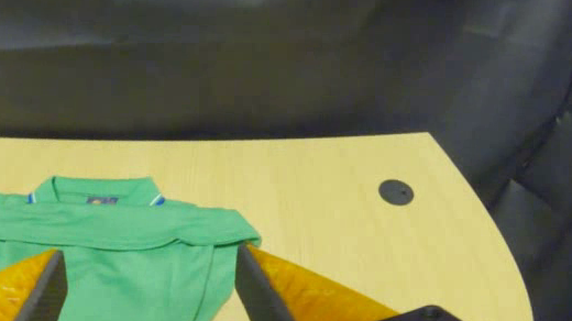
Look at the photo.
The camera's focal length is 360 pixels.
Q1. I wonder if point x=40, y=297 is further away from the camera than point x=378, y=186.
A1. no

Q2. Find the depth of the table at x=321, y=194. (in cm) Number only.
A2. 47.5

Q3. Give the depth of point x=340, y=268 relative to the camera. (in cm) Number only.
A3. 37.7

